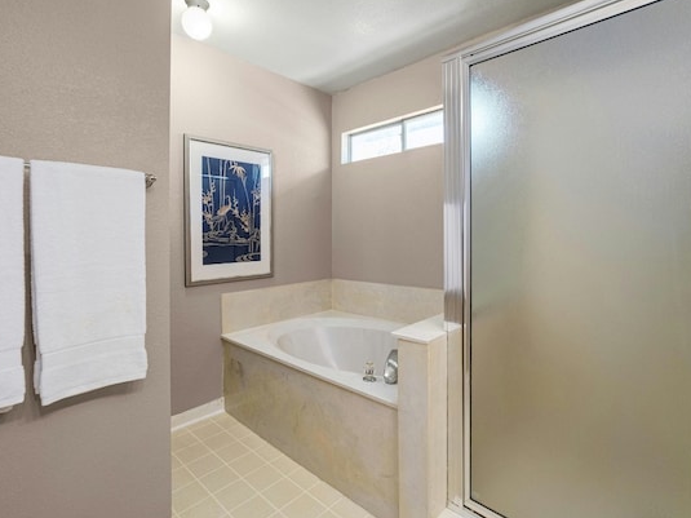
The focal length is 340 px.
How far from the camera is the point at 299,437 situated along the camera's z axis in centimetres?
200

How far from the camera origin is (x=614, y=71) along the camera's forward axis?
3.54 ft

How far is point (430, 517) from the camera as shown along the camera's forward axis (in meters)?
1.40

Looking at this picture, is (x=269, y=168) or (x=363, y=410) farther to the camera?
(x=269, y=168)

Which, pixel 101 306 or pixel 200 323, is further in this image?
pixel 200 323

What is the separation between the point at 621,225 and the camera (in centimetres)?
109

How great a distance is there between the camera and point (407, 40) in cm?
237

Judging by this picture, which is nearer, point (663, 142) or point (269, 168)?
point (663, 142)

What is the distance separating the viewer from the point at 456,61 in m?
1.44

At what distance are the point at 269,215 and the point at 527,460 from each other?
234 cm

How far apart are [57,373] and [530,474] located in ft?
5.29

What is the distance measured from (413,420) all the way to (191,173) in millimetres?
2093

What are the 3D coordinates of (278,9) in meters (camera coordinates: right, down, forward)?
(-0.40, -1.49, 2.06)

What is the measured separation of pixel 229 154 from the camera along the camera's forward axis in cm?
260

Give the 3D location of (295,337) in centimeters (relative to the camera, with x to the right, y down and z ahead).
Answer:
(-40, 64, 280)

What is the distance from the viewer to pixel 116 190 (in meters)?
1.02

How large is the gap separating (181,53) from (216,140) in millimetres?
579

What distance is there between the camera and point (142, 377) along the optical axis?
1.08 metres

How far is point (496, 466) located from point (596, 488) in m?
0.34

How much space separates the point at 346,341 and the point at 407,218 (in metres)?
1.14

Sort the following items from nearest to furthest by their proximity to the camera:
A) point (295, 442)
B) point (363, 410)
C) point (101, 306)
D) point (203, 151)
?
point (101, 306), point (363, 410), point (295, 442), point (203, 151)

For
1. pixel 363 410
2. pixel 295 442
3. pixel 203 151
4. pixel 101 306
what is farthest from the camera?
pixel 203 151

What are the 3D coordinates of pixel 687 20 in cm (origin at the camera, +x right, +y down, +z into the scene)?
(98, -68, 96)
